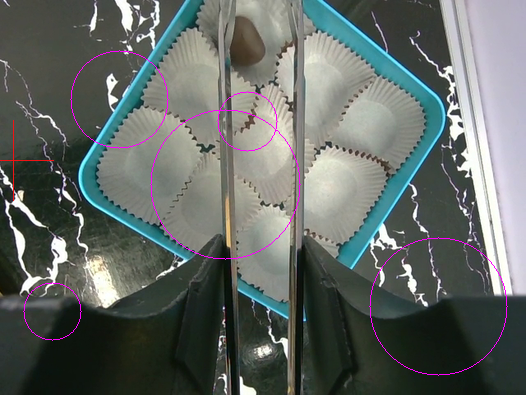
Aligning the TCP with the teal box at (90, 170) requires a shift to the left.
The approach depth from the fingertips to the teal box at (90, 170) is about 7 cm.
